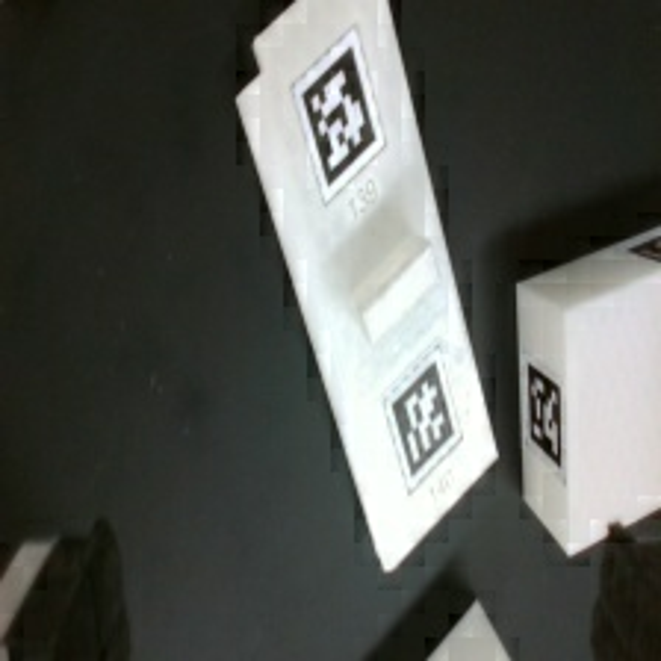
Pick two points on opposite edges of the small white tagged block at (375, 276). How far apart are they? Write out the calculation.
True size ~ 5.7 cm
Edges: (299, 295), (445, 260)
Size in the image = sqrt((445 - 299)**2 + (295 - 260)**2) = 150 px
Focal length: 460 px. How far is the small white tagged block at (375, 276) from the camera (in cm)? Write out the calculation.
Depth = focal length * true size / size in the image = 460 * 5.7 / 150 = 17.5 cm
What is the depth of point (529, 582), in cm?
22.3
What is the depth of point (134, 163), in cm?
16.0
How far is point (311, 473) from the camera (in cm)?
19.0
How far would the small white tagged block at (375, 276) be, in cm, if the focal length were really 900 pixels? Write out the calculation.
Depth = focal length * true size / size in the image = 900 * 5.7 / 150 = 34.2 cm
